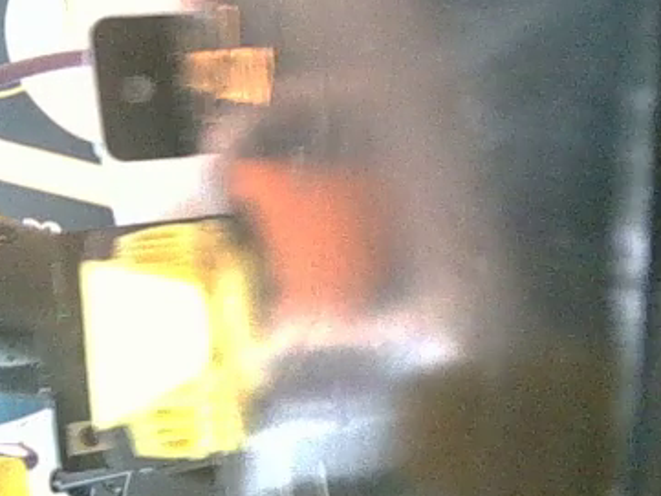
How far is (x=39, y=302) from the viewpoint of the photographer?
0.267 m

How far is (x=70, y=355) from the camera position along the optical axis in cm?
20.0

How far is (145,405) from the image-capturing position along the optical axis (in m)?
0.148

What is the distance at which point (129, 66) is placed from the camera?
20.3cm

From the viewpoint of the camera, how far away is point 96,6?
2.663 feet

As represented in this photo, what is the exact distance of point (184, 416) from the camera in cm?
15.2

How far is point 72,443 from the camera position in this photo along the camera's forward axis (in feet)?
0.665

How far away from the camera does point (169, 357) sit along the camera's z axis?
0.457 feet
